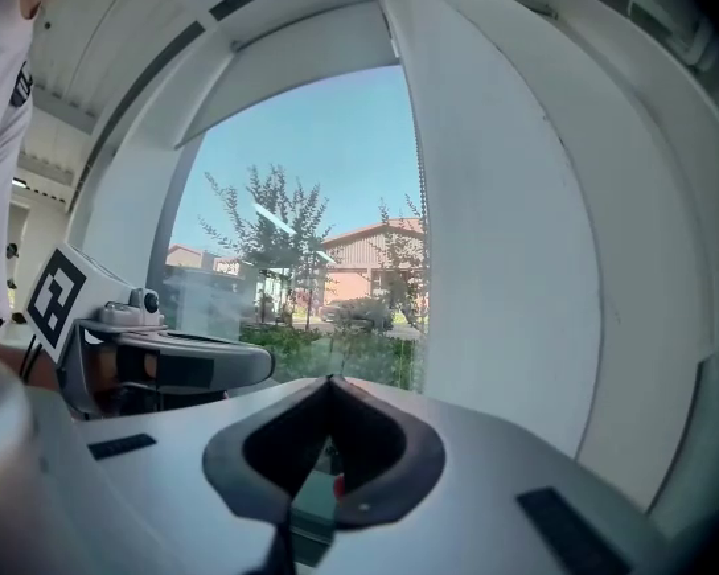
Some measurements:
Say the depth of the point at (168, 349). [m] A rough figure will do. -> Estimated at 0.08 meters.
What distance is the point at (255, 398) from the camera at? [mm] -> Looks like 75 millimeters.
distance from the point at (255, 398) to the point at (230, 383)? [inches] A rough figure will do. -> Roughly 2 inches in a straight line.
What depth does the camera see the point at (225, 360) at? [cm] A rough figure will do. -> Maybe 10 centimeters.
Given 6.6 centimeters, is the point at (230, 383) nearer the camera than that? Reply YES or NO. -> NO.
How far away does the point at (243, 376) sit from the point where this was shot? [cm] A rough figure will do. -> Its depth is about 11 centimeters.
